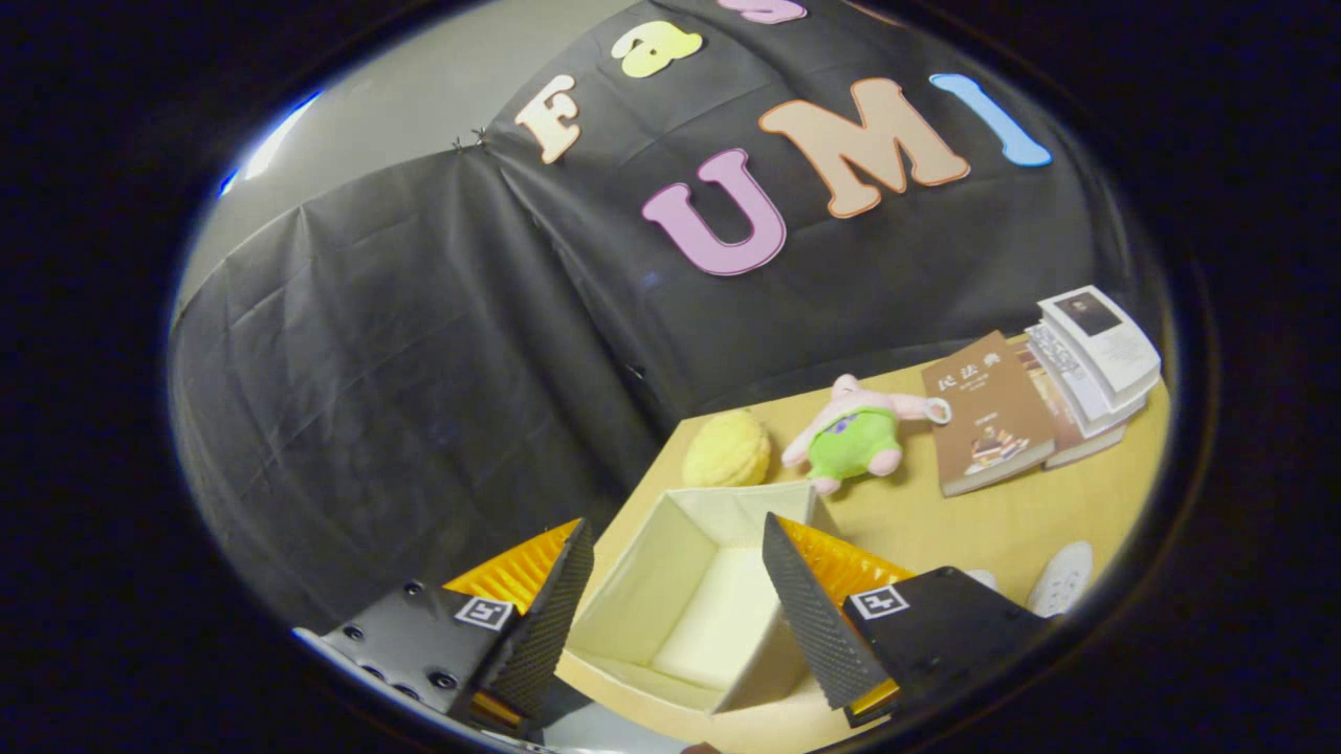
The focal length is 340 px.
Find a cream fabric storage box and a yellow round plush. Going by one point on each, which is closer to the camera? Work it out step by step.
Cream fabric storage box: at (640, 586), depth ≈ 33.0 cm
Yellow round plush: at (728, 449), depth ≈ 53.5 cm
Depths: 33.0 < 53.5
Closer to the camera: cream fabric storage box
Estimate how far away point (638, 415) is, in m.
1.053
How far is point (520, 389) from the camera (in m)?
0.833
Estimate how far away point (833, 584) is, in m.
0.083
